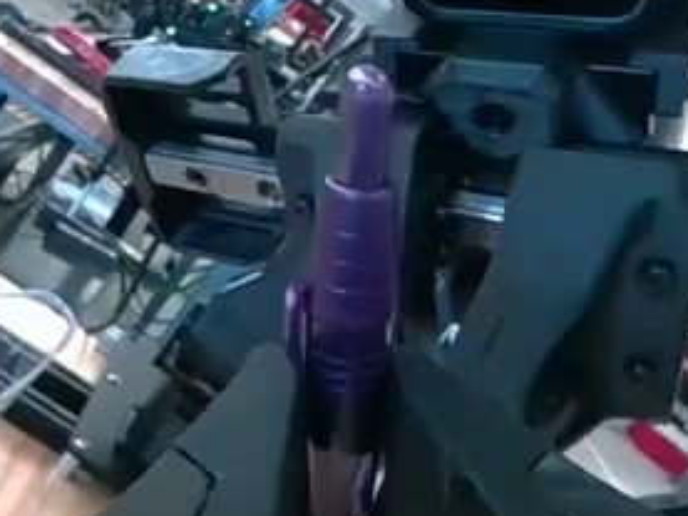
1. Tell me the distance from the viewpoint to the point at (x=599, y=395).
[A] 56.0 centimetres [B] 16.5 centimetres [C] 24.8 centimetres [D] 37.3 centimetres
B
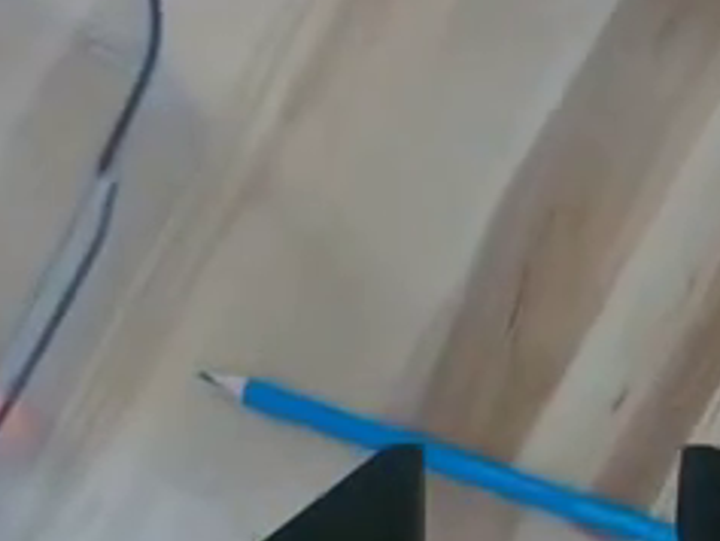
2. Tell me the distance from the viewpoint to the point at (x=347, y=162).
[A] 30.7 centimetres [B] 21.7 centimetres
A
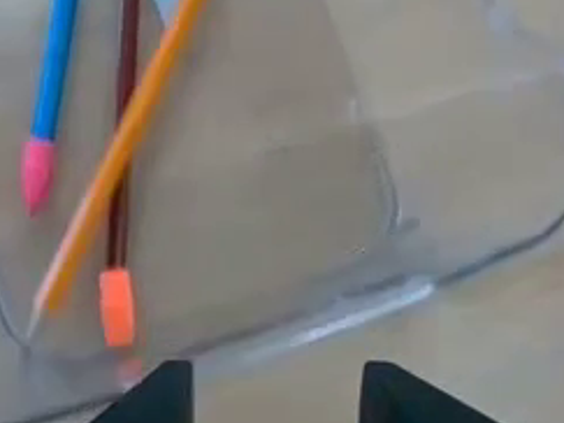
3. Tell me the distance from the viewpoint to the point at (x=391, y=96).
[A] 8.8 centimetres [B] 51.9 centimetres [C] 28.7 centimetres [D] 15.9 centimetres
C
